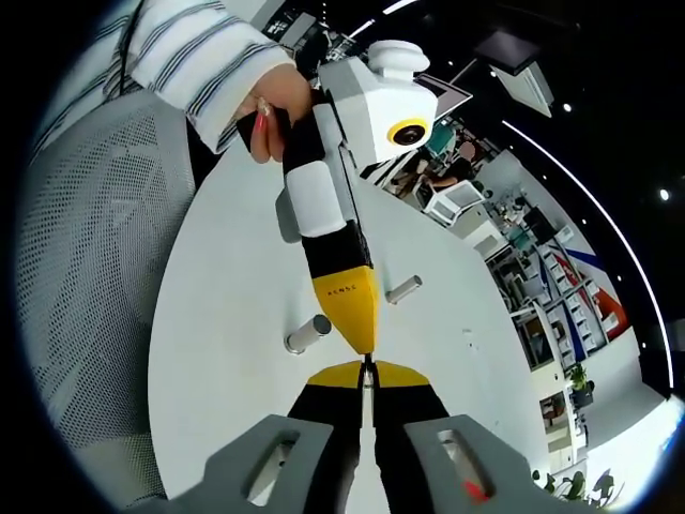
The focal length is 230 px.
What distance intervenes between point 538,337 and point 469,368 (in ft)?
14.748

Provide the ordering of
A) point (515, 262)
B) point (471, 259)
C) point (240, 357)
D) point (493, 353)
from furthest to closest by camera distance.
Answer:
point (515, 262) > point (471, 259) > point (493, 353) > point (240, 357)

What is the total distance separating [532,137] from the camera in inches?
135.75

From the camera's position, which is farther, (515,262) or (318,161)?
(515,262)

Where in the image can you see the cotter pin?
(366,383)

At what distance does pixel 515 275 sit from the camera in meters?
3.985

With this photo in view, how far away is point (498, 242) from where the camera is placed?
328.3 centimetres

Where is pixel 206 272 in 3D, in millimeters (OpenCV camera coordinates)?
(-164, 10, 208)

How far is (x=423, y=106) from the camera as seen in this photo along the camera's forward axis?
4.25 inches

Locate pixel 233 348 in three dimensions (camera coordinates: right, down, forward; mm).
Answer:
(-118, 83, 185)

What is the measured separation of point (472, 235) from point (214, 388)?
3557mm

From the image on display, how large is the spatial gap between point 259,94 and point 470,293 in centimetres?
71.3

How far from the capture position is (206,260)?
0.704ft

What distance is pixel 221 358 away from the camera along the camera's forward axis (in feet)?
0.561

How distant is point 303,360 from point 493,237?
3874 millimetres

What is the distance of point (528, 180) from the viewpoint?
4.141 metres

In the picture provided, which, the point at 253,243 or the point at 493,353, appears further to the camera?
the point at 493,353

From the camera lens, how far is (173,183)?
20.3cm
